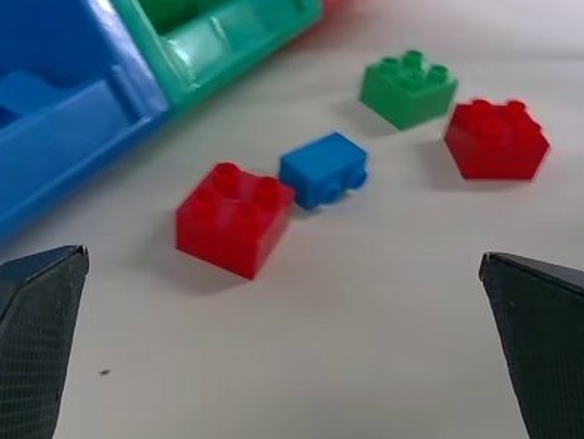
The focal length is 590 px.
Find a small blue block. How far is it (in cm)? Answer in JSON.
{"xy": [323, 170], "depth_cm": 22.6}
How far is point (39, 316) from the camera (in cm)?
7.8
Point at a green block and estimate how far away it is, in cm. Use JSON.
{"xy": [409, 90], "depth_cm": 27.0}
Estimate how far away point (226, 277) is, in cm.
20.6
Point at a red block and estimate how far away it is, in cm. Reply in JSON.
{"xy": [234, 219], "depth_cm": 19.7}
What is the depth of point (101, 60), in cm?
21.0
